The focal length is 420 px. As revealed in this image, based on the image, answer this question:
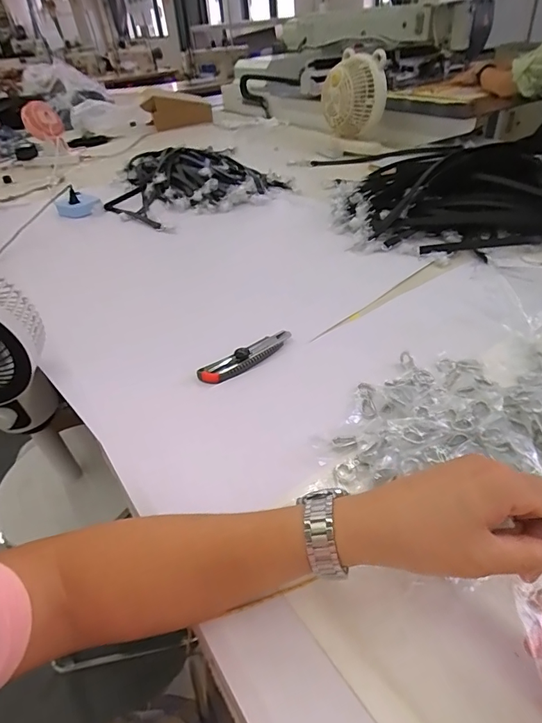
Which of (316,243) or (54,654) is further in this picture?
(316,243)

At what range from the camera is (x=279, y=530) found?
31.9 cm

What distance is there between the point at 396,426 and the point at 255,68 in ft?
6.92

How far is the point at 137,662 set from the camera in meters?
0.99

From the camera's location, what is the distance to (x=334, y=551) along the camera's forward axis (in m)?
0.29

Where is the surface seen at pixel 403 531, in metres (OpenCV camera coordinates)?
(0.087, 0.112, 0.277)

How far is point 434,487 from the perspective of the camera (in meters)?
0.28

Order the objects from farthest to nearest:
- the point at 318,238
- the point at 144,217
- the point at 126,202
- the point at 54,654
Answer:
the point at 126,202 → the point at 144,217 → the point at 318,238 → the point at 54,654

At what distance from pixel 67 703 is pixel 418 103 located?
1.97 metres

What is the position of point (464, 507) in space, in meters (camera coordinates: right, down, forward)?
(0.122, 0.092, 0.268)

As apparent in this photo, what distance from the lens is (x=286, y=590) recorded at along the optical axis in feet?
1.13

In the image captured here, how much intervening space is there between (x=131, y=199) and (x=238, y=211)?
334mm

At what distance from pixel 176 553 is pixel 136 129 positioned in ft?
7.48

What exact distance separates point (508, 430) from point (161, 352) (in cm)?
88.8

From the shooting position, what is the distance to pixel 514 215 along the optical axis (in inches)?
32.35

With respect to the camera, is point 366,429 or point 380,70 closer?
point 366,429

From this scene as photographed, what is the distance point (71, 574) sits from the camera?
1.060 ft

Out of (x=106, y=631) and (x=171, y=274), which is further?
(x=171, y=274)

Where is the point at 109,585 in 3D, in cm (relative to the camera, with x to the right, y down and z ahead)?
(-12.4, 17.2, 32.4)

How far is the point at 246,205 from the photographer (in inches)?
44.36

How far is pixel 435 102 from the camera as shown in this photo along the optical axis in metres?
1.44

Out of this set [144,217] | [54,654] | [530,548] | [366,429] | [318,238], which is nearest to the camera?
[530,548]

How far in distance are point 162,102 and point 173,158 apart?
0.93 m
